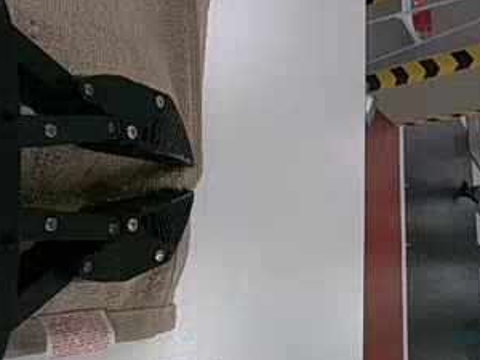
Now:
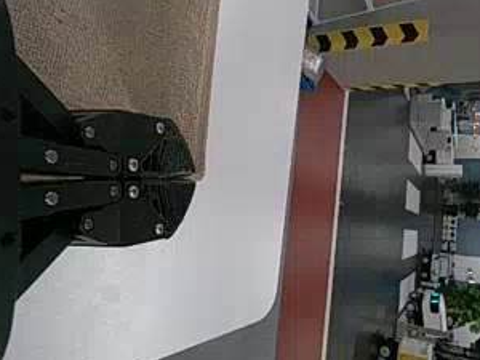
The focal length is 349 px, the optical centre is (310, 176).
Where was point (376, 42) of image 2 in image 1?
[428, 74]
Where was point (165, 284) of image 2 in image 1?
out of view
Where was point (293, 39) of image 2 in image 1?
[353, 76]
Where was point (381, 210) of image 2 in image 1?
[451, 248]
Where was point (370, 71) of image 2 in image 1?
[424, 104]
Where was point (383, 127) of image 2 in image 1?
[442, 159]
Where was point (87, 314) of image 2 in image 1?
out of view
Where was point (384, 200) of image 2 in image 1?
[453, 237]
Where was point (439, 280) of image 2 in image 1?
out of view
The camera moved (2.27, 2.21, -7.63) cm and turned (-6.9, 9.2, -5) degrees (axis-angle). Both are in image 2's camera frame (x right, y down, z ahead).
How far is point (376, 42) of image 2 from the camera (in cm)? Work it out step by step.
Same point in image 1: (428, 74)
Lens distortion: small
With the camera's turn undone = (428, 74) rotated by (6.9, -9.2, 5) degrees = (382, 40)
Parallax in x = 382 - 376 = 6 px, too small to triangulate
Depth ~ 220.8 cm
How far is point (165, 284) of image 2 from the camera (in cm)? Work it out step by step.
Same point in image 1: out of view, so can't triangulate
Depth ~ 31.2 cm
